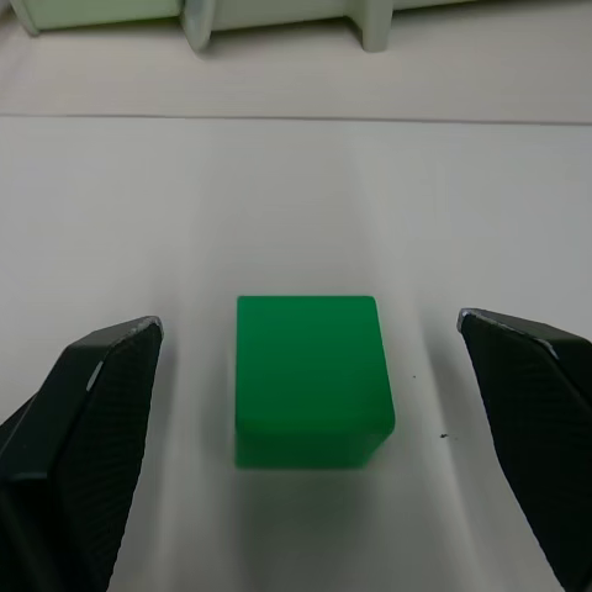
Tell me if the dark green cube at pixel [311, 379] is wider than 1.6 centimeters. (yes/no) Yes.
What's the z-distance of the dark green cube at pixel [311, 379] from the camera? 8.6 centimeters.
